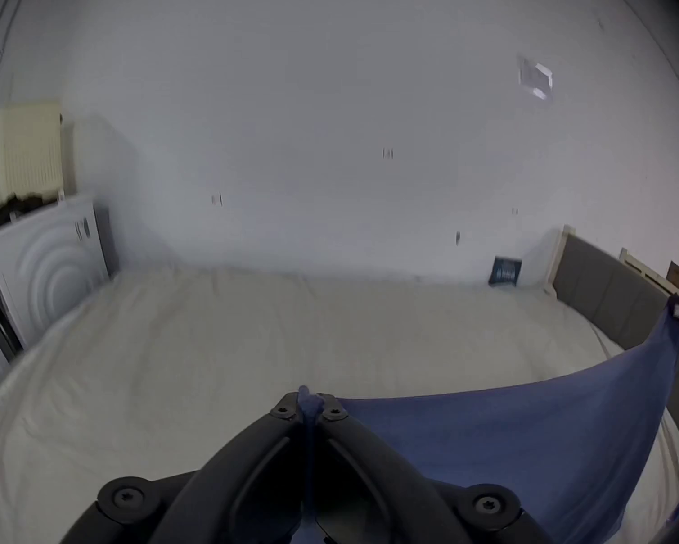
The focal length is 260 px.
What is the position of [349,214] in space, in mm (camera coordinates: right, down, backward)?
(41, -219, -957)

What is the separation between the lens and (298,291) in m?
0.82

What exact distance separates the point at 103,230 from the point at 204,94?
85.8 cm

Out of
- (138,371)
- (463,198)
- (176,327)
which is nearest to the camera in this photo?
(138,371)

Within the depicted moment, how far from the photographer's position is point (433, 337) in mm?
660

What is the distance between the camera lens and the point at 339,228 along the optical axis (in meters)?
0.98

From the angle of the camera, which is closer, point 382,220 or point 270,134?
point 270,134

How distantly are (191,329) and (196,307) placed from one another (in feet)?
0.34

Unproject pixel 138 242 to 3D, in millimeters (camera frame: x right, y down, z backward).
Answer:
(-946, -152, -959)

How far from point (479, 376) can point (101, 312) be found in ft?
3.53

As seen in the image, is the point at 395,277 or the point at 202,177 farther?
the point at 395,277

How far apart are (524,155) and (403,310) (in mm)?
874

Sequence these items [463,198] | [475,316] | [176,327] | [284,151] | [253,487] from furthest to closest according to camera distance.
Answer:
[463,198], [284,151], [475,316], [176,327], [253,487]

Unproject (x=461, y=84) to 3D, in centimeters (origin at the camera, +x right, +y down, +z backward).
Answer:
(48.7, -71.7, -75.0)

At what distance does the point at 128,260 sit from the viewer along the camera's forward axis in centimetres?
99.0

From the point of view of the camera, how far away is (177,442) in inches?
11.96

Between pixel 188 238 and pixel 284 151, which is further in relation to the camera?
pixel 188 238

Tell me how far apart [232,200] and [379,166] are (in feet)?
1.88

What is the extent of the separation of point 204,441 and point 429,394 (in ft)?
1.44

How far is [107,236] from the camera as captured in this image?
93.2cm

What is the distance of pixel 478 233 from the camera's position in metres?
1.00

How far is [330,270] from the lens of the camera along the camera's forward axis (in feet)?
3.43

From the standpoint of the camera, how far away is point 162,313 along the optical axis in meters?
0.61
